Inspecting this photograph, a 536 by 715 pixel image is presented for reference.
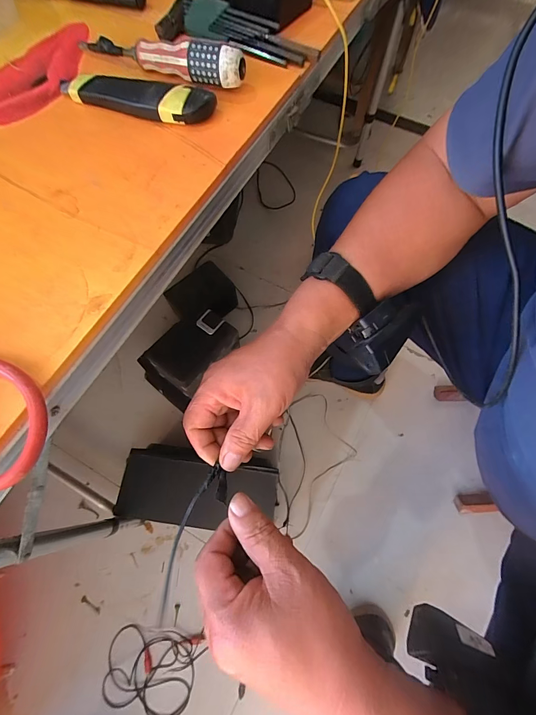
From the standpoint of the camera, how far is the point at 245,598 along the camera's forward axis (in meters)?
0.19

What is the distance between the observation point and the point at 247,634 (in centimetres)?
18.1

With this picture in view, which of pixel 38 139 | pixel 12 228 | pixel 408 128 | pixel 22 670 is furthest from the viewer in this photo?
pixel 408 128

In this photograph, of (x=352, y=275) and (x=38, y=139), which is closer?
(x=352, y=275)

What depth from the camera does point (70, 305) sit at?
0.790ft

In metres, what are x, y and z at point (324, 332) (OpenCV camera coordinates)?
(0.047, -0.020, 0.270)

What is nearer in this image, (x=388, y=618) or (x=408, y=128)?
(x=388, y=618)

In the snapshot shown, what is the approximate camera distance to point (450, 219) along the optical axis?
0.880 feet

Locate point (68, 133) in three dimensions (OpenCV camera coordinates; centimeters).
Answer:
(-19.1, -21.4, 31.0)

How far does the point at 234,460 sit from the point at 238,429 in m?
0.03

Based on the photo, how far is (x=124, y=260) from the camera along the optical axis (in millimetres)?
256

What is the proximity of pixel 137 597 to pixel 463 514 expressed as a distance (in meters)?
0.67

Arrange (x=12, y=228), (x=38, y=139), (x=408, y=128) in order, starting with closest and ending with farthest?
(x=12, y=228), (x=38, y=139), (x=408, y=128)

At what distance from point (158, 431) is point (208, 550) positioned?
1.928 feet

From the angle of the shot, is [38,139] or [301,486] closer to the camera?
[38,139]

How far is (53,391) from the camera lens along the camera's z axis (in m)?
0.23

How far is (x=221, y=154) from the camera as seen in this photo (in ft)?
0.98

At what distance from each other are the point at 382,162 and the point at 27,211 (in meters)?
1.06

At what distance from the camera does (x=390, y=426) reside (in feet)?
2.39

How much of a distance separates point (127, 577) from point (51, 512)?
0.20 m

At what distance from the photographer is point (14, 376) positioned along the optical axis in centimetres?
20.8

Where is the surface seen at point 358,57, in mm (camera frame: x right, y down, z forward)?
(184, -607, 658)

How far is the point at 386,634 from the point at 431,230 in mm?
643
